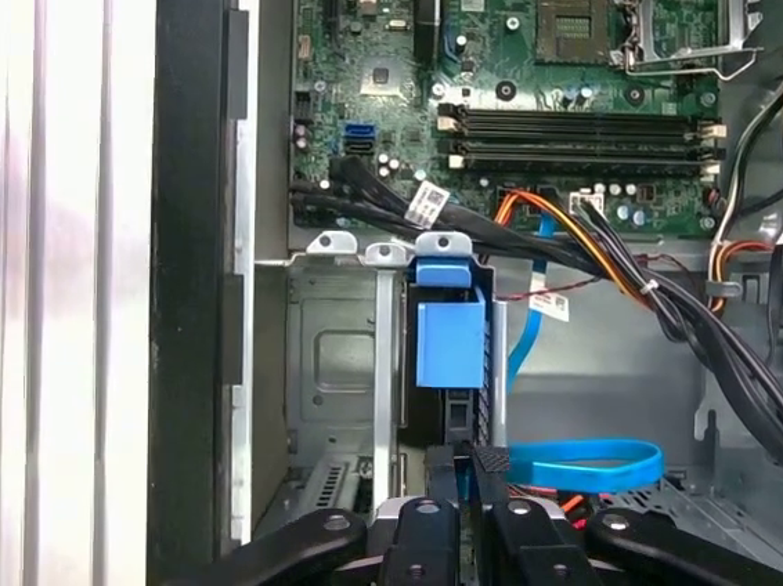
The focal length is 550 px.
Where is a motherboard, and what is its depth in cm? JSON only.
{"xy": [461, 50], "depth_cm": 30.9}
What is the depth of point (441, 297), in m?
0.173
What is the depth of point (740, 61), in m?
0.301
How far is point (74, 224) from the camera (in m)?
0.322
